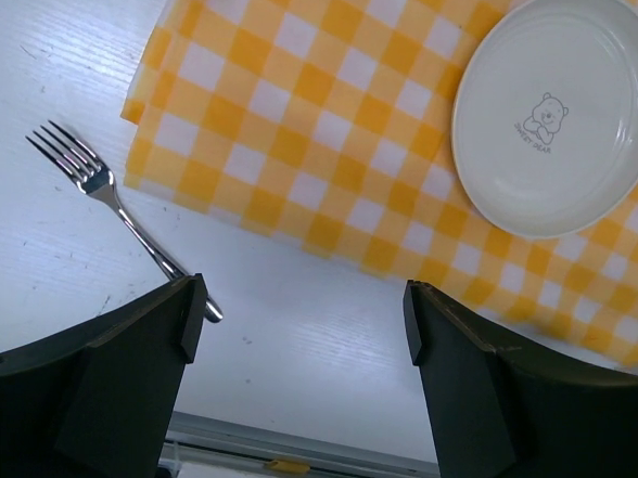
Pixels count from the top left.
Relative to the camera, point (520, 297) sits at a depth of 396 millimetres.
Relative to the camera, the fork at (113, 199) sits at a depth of 318 millimetres.
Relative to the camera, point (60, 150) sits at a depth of 302 millimetres.
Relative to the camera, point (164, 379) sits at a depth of 120 millimetres.
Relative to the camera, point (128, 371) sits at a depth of 98 millimetres.
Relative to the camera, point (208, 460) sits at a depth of 388 millimetres.
